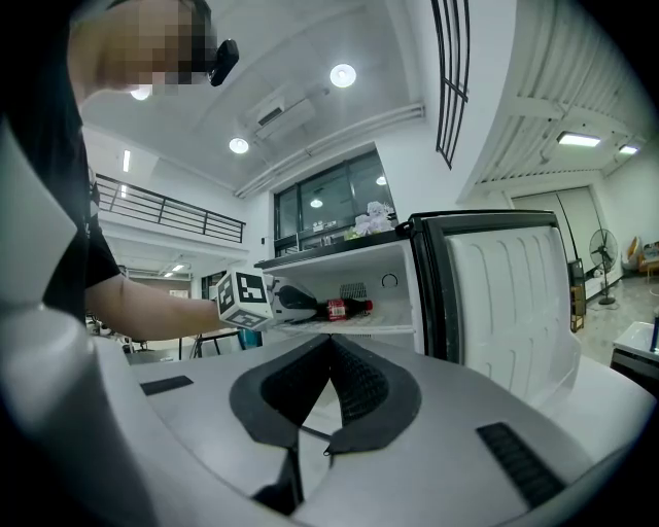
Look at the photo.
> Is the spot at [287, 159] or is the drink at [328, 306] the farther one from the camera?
spot at [287, 159]
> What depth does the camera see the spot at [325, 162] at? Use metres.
3.801
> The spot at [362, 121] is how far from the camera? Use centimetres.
296.5
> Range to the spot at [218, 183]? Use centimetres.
391.8
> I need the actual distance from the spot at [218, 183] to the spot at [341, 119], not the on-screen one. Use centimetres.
397.4
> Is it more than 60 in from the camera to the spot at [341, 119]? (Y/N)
Y.
